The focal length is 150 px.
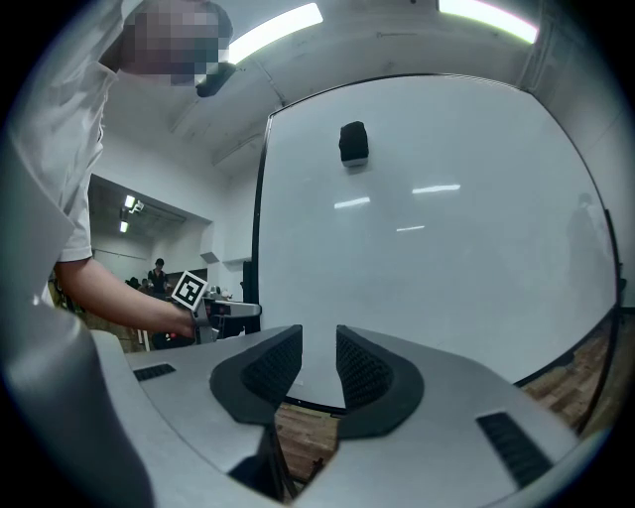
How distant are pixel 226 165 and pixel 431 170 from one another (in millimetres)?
3064

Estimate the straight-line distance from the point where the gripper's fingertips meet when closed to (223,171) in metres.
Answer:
3.245

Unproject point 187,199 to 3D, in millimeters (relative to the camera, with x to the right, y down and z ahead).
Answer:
(-1985, -782, 1768)

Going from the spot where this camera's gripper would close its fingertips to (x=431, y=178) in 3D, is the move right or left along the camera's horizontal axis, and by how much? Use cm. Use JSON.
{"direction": "right", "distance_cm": 20.8}

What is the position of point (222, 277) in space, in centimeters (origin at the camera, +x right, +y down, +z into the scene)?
(-154.8, 41.2, 216.6)

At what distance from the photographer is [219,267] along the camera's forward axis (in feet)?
7.095

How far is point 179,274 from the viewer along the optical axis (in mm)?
2758

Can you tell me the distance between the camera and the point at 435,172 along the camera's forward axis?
0.214 m

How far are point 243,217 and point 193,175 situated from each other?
44.45 inches

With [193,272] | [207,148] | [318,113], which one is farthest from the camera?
[193,272]

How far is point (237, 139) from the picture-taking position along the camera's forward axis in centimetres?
190.1

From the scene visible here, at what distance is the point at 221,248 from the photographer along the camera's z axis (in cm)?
222.4

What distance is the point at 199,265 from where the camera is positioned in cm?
245.5

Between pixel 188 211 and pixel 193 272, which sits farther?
pixel 193 272

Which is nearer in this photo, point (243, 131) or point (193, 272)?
point (243, 131)

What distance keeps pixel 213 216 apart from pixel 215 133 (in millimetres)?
1374

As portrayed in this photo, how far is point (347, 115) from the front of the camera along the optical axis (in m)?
0.291

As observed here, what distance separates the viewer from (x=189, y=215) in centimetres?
190.0

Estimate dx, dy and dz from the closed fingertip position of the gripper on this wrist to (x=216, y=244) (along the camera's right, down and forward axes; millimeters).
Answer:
(-1639, -169, 2047)

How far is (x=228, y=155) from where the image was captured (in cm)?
201.1

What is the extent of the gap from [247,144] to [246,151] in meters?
0.144

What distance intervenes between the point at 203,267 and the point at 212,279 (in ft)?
1.537

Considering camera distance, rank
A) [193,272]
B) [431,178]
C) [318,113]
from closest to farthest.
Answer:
[431,178] < [318,113] < [193,272]

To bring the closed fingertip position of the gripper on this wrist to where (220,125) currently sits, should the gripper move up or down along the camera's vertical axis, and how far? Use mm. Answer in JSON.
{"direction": "up", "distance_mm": 1958}

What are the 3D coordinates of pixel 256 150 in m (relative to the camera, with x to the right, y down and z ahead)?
(-0.995, -1.620, 2.032)

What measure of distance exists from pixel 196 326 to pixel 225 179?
10.103ft
